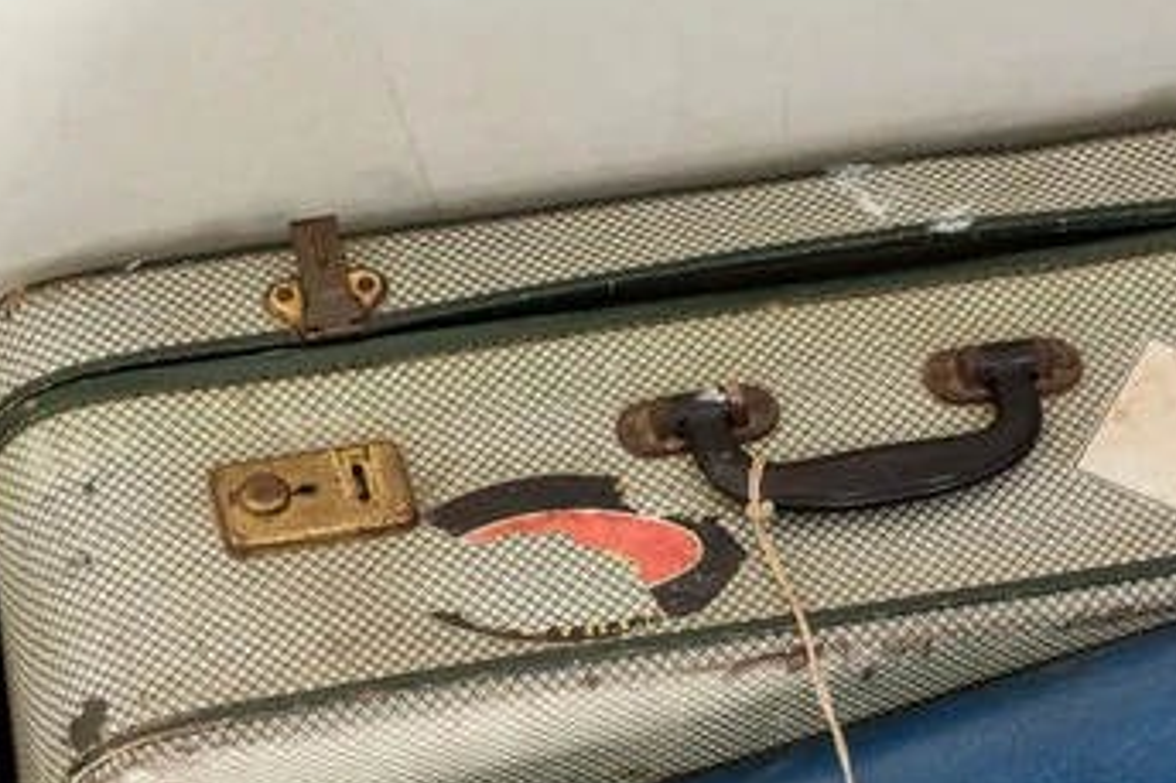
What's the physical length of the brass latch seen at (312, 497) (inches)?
2.7 in
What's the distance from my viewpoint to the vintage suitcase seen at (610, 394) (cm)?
135.8 cm
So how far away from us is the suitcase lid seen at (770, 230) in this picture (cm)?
141.1 cm
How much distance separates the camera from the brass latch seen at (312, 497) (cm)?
132.5 cm
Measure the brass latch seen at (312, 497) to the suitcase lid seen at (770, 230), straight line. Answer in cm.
21.4 cm
